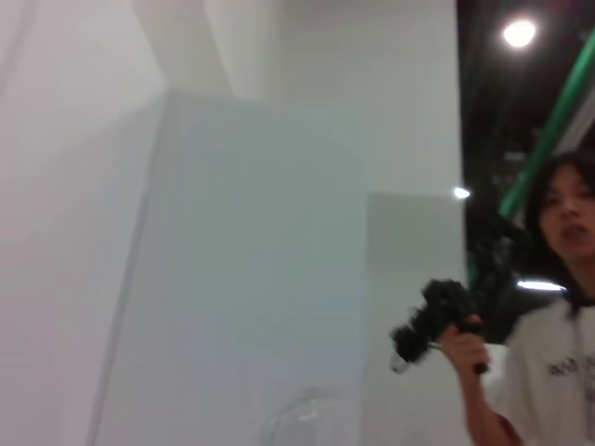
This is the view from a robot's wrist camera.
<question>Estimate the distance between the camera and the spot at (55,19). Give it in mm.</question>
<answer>698 mm</answer>
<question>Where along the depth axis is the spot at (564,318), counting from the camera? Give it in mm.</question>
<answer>1076 mm</answer>
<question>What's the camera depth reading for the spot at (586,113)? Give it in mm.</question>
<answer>3148 mm</answer>
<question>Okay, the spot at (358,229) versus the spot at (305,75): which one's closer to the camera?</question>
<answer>The spot at (358,229)</answer>
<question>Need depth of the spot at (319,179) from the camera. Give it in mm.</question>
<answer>1032 mm</answer>
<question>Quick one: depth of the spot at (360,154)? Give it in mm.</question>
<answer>1056 mm</answer>
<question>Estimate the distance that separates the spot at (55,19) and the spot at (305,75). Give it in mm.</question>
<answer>1800 mm</answer>
